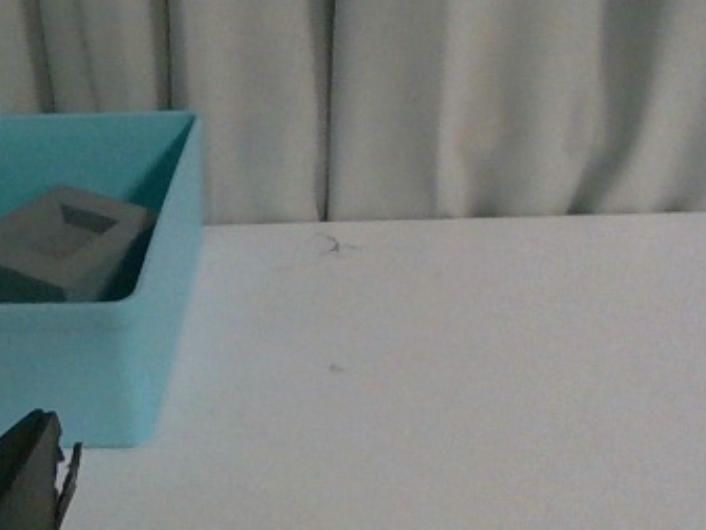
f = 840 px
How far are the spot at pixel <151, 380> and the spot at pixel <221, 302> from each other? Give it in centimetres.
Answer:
distance from the spot at pixel <151, 380> to the spot at pixel <221, 302> is roughly 13.1 centimetres
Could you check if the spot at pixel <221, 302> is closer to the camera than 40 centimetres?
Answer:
no
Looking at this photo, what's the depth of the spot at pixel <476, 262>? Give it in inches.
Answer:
The distance from the camera to the spot at pixel <476, 262> is 24.0 inches.
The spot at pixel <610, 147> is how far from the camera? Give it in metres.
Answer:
The camera is separated from the spot at pixel <610, 147> by 0.638 metres.
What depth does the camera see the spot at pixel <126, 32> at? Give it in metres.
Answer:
Looking through the camera, the spot at pixel <126, 32> is about 0.550 metres away.
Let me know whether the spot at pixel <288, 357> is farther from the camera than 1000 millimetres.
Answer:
no
